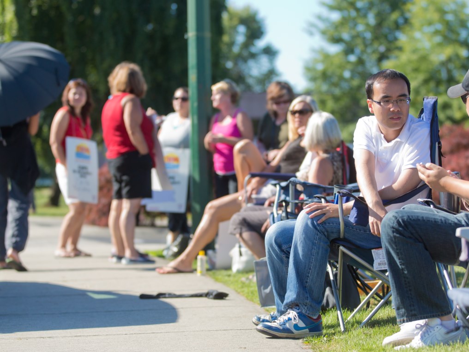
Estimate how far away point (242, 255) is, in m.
14.117
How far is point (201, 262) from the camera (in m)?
14.141
